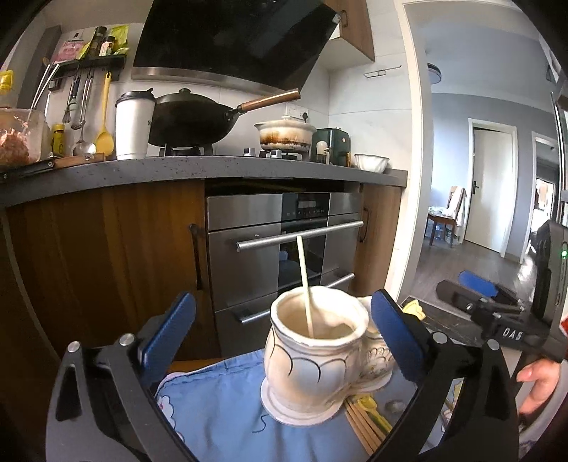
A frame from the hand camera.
<question>Tell me the depth offset from the surface at 201,344 to the surface at 461,256. Use a full sentence.</question>
<answer>From the camera, the surface at 461,256 is more distant than the surface at 201,344 by 1.624 m.</answer>
<question>Distance of the surface at 211,286 from the lens? Use a full sentence.</question>
<answer>From the viewpoint of this photo, the surface at 211,286 is 0.491 m away.</answer>
<question>Could you figure out which of the surface at 140,383 and the surface at 340,175 is farther away? Use a full sentence.</question>
<answer>Checking the surface at 140,383 against the surface at 340,175, the farther from the camera turns out to be the surface at 340,175.</answer>
